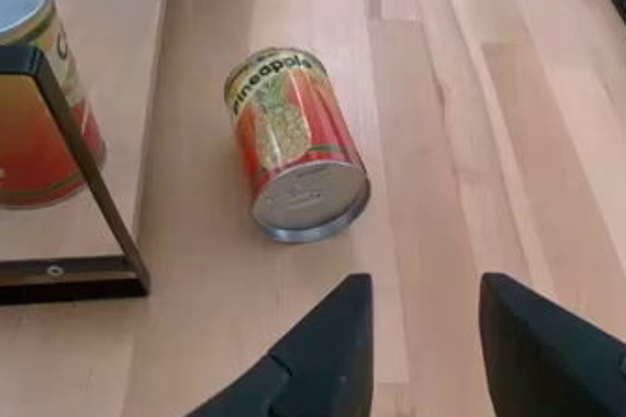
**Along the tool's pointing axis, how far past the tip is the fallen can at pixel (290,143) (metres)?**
0.214 metres.

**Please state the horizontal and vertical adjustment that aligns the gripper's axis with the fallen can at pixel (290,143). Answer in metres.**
Left by 0.059 metres, down by 0.028 metres.

